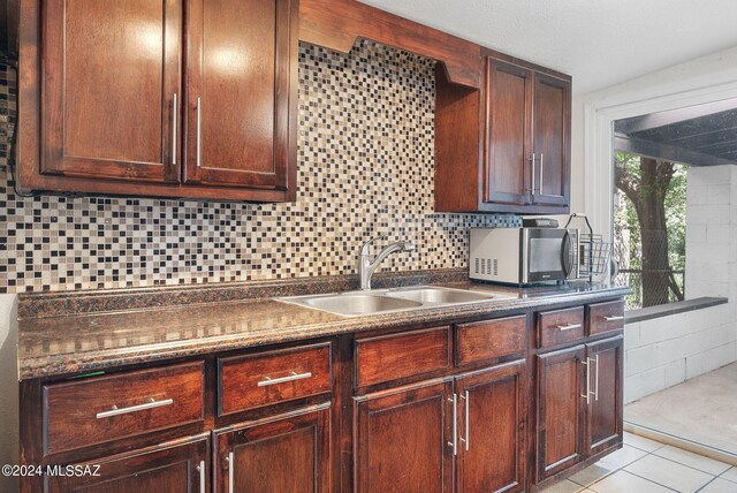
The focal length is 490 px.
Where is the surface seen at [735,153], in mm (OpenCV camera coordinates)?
(2130, -538, 2830)

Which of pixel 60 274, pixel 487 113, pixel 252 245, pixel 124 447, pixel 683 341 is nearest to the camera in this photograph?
pixel 124 447

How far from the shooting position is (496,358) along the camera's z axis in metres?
2.01

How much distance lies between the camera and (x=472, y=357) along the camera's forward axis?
6.28ft

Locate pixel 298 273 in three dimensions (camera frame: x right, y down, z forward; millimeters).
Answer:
(-314, 122, 2199)

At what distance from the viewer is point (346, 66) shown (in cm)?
233

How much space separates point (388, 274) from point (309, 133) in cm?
81

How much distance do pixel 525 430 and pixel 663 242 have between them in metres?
1.72

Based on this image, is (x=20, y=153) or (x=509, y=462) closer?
(x=20, y=153)

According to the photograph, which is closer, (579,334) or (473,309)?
(473,309)

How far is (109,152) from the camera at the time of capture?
4.74ft

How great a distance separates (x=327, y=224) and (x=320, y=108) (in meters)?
0.53

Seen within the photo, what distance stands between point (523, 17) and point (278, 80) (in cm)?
130

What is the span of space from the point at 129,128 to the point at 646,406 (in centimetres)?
335

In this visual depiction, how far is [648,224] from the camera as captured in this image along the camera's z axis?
125 inches

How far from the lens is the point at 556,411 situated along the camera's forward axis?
226 centimetres

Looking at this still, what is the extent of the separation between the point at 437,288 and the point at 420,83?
1.11 meters

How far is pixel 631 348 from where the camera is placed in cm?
317

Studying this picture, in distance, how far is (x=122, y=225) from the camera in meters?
1.78

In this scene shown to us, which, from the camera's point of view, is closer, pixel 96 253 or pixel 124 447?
pixel 124 447

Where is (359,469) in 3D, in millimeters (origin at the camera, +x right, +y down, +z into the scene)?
(-28, 732, 1602)

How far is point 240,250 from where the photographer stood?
2.04m

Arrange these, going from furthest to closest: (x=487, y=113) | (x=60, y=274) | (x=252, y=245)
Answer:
(x=487, y=113) > (x=252, y=245) > (x=60, y=274)
